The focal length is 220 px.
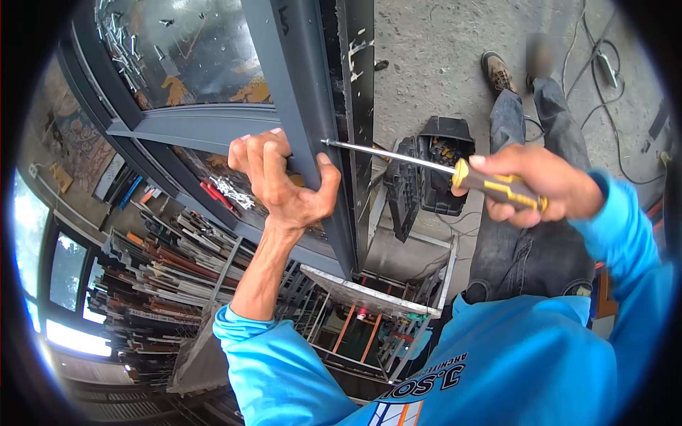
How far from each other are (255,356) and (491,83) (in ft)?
3.571

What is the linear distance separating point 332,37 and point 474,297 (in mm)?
455

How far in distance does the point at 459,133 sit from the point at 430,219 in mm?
989

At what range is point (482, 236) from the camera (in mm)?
401

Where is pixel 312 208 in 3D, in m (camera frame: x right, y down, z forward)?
(-0.033, -0.001, 0.205)

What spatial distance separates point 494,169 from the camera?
0.507 feet

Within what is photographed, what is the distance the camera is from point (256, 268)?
25.6cm

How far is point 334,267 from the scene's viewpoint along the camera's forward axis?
70.5 cm

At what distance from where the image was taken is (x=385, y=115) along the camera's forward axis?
1.041 metres

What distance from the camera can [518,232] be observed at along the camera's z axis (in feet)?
1.130

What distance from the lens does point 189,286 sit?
148.2cm

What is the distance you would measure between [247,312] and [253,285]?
5.0 cm

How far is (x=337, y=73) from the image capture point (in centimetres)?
14.5

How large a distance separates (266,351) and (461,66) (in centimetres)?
103.2

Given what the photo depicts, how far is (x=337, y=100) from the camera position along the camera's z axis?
0.169 meters

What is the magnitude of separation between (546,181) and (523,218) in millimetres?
41

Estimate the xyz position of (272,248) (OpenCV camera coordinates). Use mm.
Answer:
(-91, 47, 248)

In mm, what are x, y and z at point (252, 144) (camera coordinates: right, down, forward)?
(-82, -56, 169)
